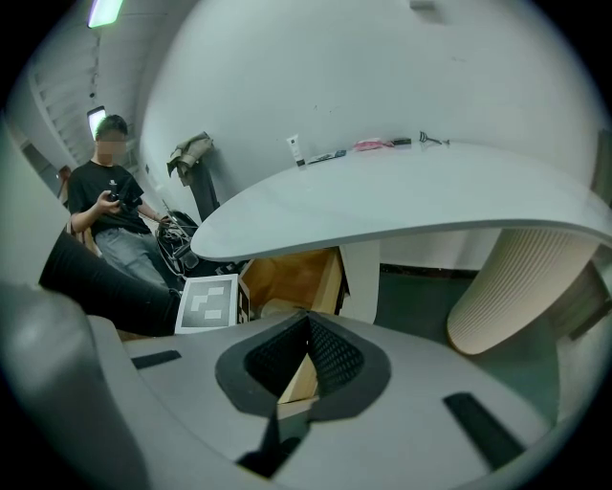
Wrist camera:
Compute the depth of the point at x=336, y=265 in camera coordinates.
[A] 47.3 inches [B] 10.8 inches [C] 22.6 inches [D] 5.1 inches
B

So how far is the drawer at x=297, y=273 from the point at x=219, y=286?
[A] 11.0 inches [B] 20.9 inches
A

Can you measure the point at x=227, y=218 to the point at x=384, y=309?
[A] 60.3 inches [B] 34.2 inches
B

